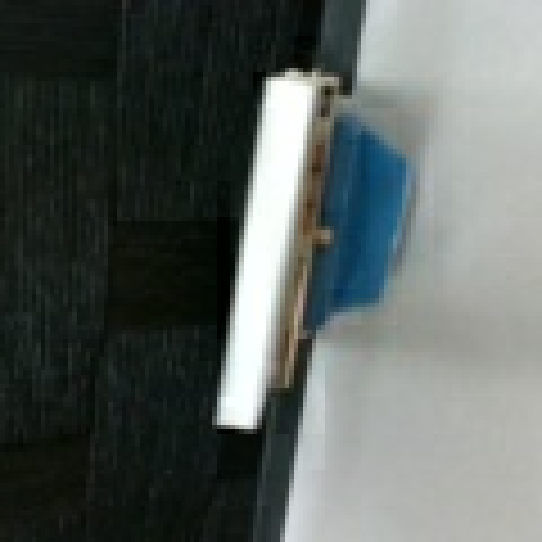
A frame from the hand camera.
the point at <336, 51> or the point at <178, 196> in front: The point at <336, 51>.
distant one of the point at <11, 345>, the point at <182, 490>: The point at <182, 490>.
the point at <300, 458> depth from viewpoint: 5.4 inches.
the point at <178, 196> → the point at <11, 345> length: 2.0 inches.
